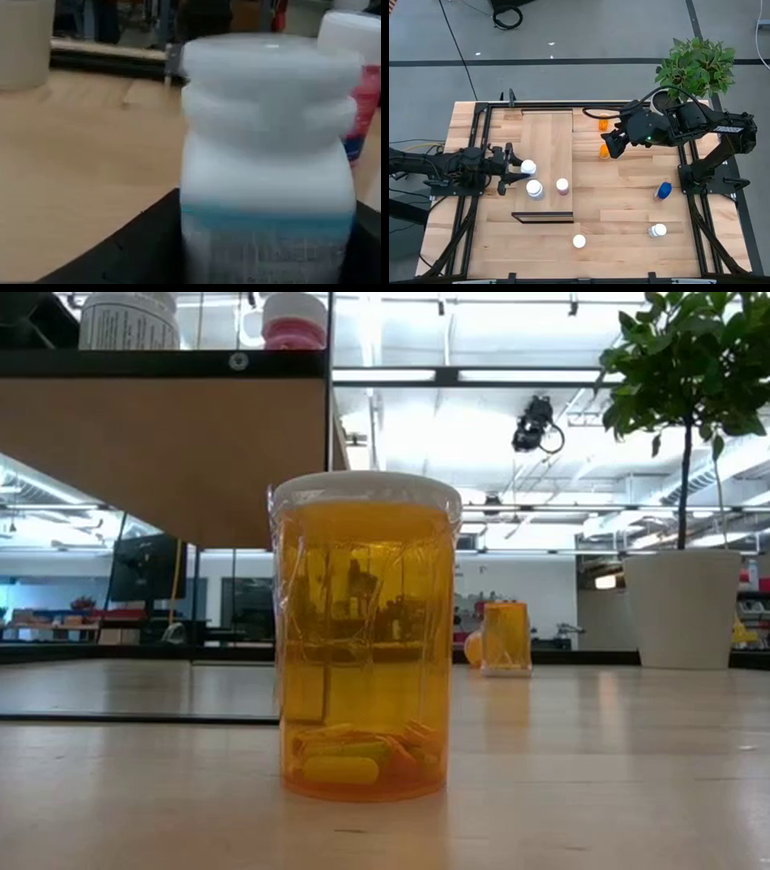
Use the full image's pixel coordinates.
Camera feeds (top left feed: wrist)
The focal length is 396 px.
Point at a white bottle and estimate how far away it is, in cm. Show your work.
Position in the image: (266, 200)
Edge pixels: (180, 195), (354, 197)
Span in pixels = √((354 - 180)² + (197 - 195)²) = 174 px
Physical span ≈ 3.4 cm
Distance from the camera = focal length × physical span / span in pixels = 396 × 3.4 / 174 = 7.7 cm
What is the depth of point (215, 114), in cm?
7.6
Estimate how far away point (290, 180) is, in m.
0.075
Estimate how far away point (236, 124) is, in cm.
7.5
